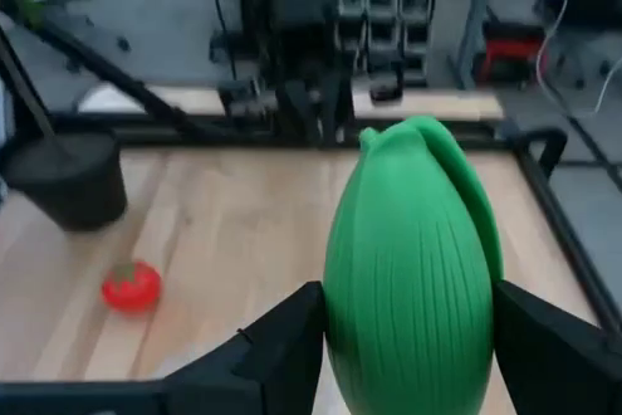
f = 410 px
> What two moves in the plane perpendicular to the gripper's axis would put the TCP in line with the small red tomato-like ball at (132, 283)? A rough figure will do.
24 centimeters to the left, then 14 centimeters down
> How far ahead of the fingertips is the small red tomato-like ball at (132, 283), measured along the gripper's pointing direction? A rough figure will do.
26 centimeters
